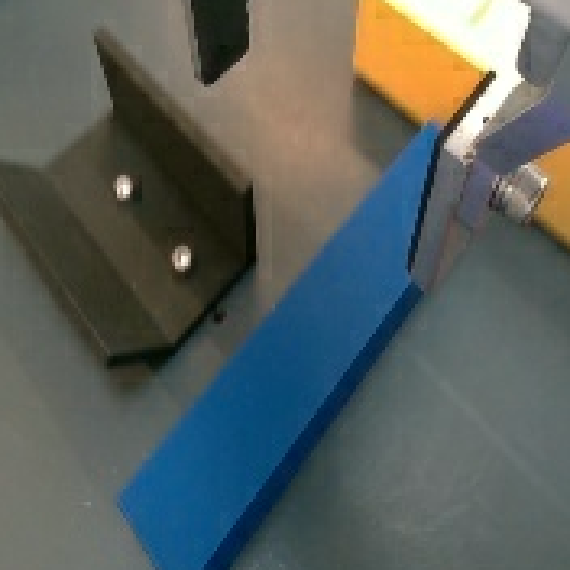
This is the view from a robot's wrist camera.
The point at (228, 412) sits 19.9 cm from the camera.
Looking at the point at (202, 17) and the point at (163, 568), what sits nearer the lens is the point at (202, 17).
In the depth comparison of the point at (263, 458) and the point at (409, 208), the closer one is the point at (263, 458).
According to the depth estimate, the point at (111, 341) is 21.4 cm from the camera.
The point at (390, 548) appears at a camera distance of 21.4 cm.
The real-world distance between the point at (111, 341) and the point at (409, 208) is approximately 14.0 cm.
